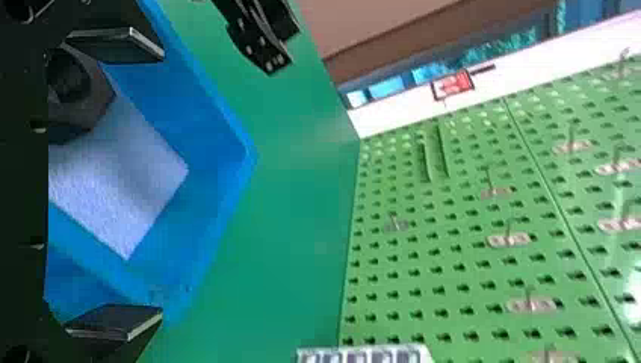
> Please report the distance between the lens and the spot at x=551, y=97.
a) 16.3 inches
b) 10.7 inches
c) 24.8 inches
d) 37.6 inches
d
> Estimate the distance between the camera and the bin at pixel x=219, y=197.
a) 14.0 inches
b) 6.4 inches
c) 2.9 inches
a
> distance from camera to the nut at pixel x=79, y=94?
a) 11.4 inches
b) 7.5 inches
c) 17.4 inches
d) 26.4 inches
a
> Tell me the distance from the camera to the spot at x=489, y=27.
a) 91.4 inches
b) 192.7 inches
a
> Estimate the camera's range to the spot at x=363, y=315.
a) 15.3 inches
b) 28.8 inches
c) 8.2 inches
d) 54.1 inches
b
